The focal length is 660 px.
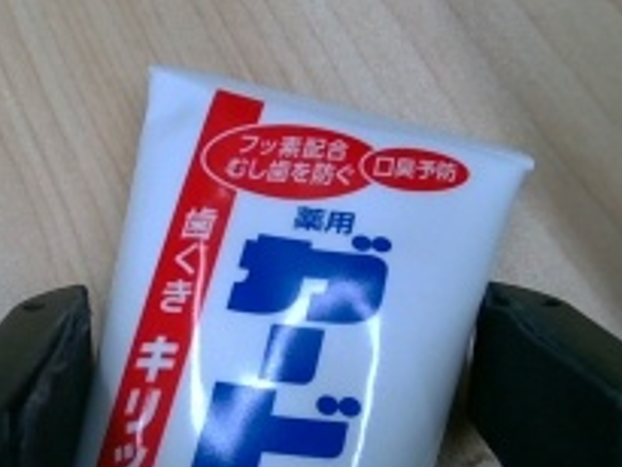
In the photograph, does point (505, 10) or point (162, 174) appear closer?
point (162, 174)

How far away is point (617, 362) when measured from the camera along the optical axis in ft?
0.239

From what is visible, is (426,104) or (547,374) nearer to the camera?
(547,374)

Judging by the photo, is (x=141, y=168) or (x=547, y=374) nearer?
(x=547, y=374)

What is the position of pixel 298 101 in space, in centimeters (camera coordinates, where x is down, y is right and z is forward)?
(-2.0, -0.2, 10.5)

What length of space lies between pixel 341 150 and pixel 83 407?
2.03 inches

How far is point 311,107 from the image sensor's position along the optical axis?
104 mm

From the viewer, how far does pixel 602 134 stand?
0.403 feet

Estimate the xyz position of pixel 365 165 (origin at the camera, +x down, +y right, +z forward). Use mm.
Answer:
(-10, 8, 99)

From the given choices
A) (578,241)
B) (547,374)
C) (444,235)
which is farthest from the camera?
(578,241)

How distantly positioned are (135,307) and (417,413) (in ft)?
0.129

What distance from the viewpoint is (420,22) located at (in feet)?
0.407

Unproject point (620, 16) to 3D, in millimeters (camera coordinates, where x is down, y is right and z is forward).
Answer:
(-39, 55, 129)

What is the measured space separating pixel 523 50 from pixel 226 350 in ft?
0.261

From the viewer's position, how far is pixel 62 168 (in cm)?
11.0

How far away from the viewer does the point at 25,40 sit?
11.4 centimetres

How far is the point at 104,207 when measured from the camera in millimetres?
109

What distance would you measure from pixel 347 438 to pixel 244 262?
0.087 feet

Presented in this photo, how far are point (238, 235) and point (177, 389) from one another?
0.075 ft

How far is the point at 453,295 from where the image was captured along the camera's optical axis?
0.311 ft

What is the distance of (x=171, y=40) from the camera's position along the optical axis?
118 mm

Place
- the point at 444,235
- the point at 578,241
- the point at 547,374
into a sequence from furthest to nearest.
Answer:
the point at 578,241, the point at 444,235, the point at 547,374

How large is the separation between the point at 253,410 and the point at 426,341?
0.084 feet
